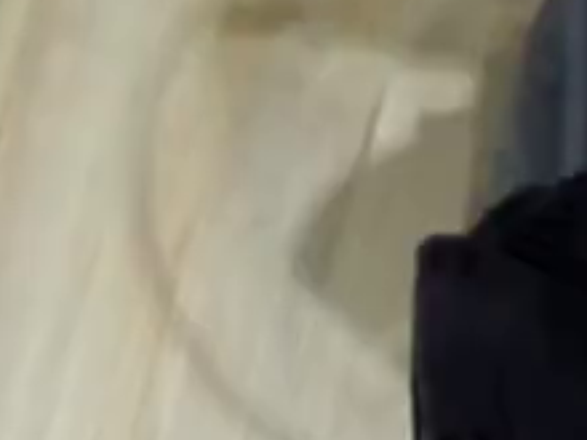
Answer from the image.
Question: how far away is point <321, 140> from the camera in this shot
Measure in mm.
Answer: The camera is 376 mm from point <321, 140>.

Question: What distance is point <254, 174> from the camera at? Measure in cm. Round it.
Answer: Around 38 cm.

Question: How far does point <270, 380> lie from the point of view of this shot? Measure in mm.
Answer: I'd estimate 386 mm.

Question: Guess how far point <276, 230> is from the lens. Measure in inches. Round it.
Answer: Depth: 15 in.

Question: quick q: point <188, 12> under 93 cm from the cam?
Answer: yes

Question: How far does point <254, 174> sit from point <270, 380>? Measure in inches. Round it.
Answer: About 3 in apart.

